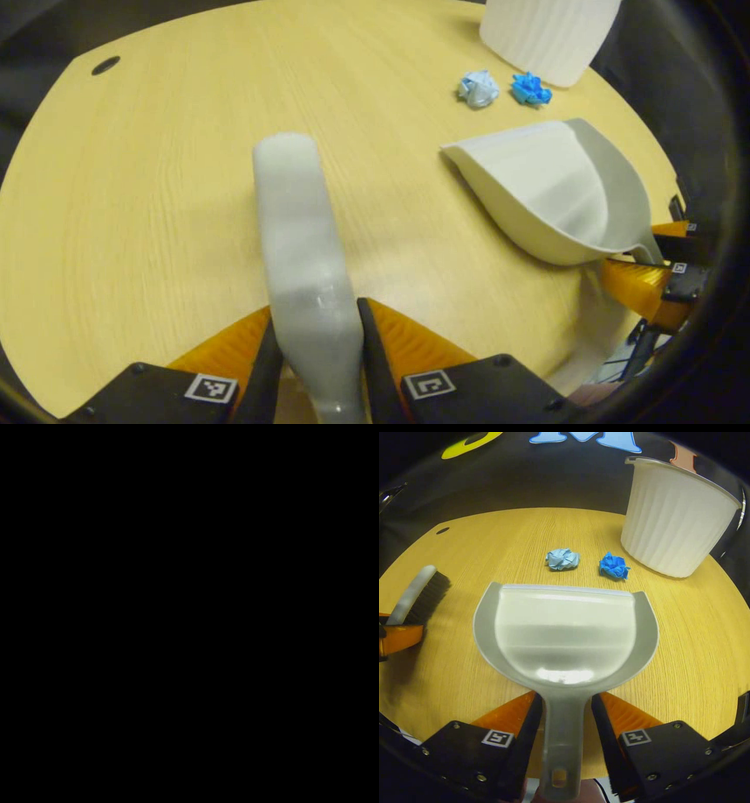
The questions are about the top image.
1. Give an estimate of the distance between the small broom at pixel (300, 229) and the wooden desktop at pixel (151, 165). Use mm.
Estimated: 167 millimeters.
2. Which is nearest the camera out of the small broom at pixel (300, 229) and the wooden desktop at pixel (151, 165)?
The small broom, I think.
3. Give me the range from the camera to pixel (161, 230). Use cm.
15.3 centimeters from the camera.
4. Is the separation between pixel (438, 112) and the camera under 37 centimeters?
Yep.
